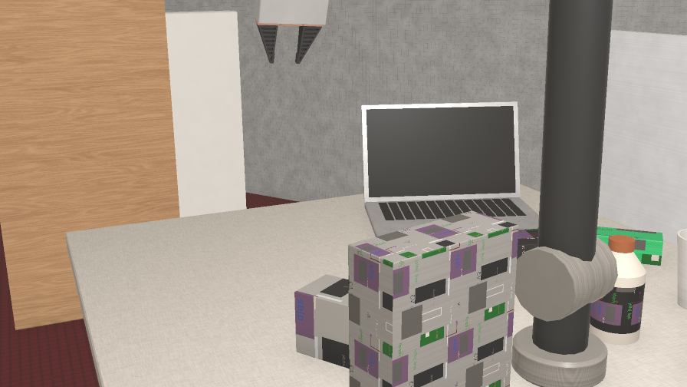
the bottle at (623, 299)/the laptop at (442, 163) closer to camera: the bottle
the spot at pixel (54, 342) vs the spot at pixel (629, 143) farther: the spot at pixel (54, 342)
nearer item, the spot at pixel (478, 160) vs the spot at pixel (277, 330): the spot at pixel (277, 330)
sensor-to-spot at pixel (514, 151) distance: 1.5 metres
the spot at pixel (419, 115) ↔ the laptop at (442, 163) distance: 0.1 metres
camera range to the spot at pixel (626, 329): 0.9 metres
